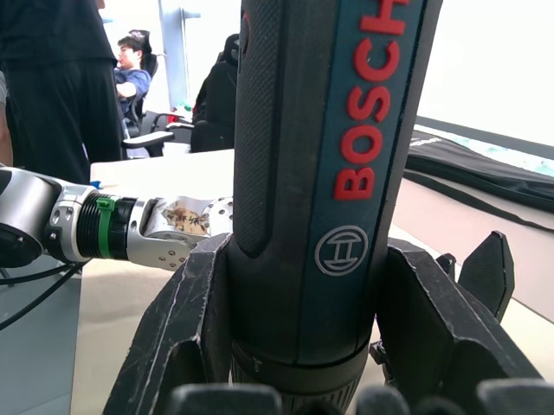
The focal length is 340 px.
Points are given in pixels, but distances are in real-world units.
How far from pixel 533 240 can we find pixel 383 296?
0.48 m

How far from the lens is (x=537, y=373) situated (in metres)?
0.05

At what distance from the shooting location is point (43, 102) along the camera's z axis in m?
1.02

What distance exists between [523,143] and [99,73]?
1.24 metres

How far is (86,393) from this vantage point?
231 millimetres

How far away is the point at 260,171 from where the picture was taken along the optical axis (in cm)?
6.3

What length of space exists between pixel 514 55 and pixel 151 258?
0.95 meters

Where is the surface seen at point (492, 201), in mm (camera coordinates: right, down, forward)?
(342, -5, 545)

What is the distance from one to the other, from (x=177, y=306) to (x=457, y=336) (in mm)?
49

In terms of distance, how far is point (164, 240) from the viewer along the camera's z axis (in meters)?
0.28

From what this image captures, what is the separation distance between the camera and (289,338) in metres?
0.07

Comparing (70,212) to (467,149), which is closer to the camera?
(70,212)

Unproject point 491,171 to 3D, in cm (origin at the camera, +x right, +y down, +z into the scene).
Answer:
(36.8, -5.9, 59.1)

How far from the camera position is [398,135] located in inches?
2.44

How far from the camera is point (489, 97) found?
85.5 centimetres

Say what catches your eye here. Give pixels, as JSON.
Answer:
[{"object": "person", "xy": [131, 73]}]

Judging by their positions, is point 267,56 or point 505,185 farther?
point 505,185

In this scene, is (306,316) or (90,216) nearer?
(306,316)
